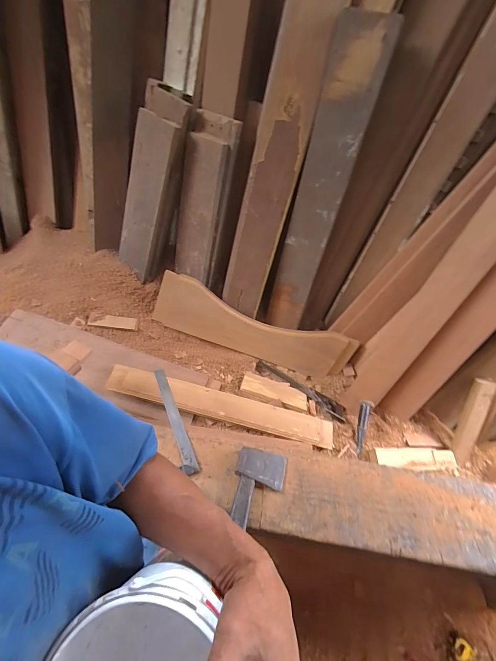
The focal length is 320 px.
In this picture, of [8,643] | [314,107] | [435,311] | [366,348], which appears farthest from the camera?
[366,348]

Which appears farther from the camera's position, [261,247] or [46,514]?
[261,247]

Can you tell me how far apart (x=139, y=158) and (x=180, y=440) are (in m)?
0.797

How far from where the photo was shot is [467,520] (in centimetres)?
68.9

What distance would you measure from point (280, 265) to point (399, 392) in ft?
1.984

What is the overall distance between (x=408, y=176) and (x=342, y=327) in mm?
509

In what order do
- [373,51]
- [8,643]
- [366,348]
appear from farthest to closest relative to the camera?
[366,348] → [373,51] → [8,643]

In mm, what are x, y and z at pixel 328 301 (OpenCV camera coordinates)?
(303, -108, 1184)

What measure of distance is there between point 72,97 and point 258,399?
3.294 ft

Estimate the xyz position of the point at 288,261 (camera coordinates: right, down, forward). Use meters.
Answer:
(0.131, -0.223, 1.025)

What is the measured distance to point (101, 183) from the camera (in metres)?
1.055

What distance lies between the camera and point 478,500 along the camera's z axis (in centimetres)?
71.6

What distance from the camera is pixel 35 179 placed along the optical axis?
3.423 ft

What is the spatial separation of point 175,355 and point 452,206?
3.103 feet

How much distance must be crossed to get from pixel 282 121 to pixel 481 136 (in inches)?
19.46

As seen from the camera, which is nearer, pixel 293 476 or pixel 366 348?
pixel 293 476

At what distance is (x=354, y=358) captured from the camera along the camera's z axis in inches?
46.96

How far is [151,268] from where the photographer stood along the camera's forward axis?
1.195 m

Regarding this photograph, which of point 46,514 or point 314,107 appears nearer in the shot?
point 46,514

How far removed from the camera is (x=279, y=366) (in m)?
1.182

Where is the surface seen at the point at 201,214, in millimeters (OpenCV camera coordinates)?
(-139, -345, 942)

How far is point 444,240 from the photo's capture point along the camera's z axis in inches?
35.80

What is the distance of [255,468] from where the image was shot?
0.695m
